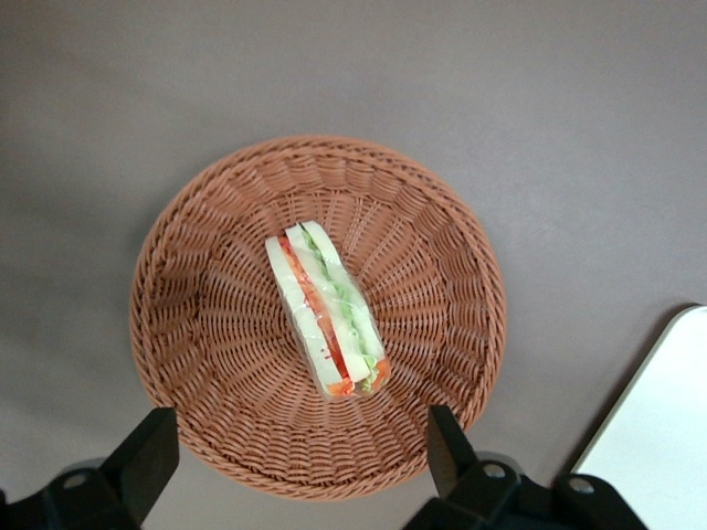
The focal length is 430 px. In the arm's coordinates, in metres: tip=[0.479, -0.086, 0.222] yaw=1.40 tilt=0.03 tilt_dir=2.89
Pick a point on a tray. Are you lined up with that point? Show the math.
Tray: pixel (663, 432)
Where the gripper would land: (335, 330)
Error right in the picture ≈ 0.305 m
Error up in the picture ≈ -0.138 m
Picture right, in the arm's axes = (cos(yaw), sin(yaw)) = (cos(1.40), sin(1.40)) = (0.170, 0.985)
Picture up, in the arm's axes = (-sin(yaw), cos(yaw)) = (-0.985, 0.170)
Move = error right × picture right + error up × picture up = 0.305 × (0.170, 0.985) + (-0.138) × (-0.985, 0.170) = (0.188, 0.277) m
Target = tip + move = (0.479, -0.086) + (0.188, 0.277) = (0.667, 0.191) m
Distance to move = √(0.188² + 0.277²) = 0.335 m
Lined up (within 0.02 m)? 0.335 ≥ 0.02, so no
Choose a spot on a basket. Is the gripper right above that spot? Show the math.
Basket: pixel (211, 332)
Where the gripper would land: (335, 330)
Error right in the picture ≈ -0.113 m
Error up in the picture ≈ -0.029 m
Picture right, in the arm's axes = (cos(yaw), sin(yaw)) = (cos(1.40), sin(1.40)) = (0.170, 0.985)
Picture up, in the arm's axes = (-sin(yaw), cos(yaw)) = (-0.985, 0.170)
Move = error right × picture right + error up × picture up = -0.113 × (0.170, 0.985) + (-0.029) × (-0.985, 0.170) = (0.009, -0.116) m
Target = tip + move = (0.479, -0.086) + (0.009, -0.116) = (0.488, -0.202) m
Distance to move = √(0.009² + (-0.116)²) = 0.116 m
Lined up (within 0.02 m)? 0.116 ≥ 0.02, so no
